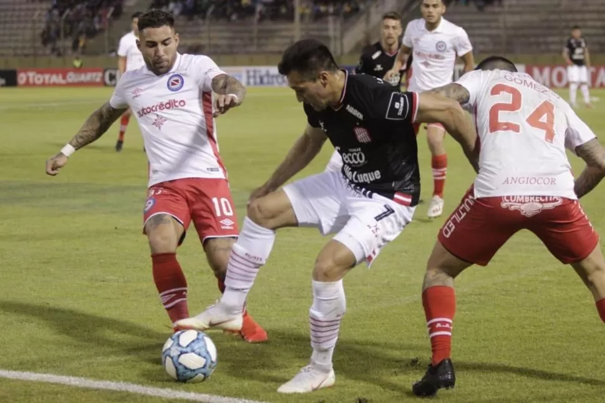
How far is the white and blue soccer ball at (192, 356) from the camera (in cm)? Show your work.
Endpoints: (161, 356), (217, 356)
True span ≈ 30.6 cm
Apparent span = 217 - 161 = 56 px
Focal length ≈ 1090 px
Distance from the camera = focal length * true span / apparent span = 1090 * 30.6 / 56 = 595.6 cm
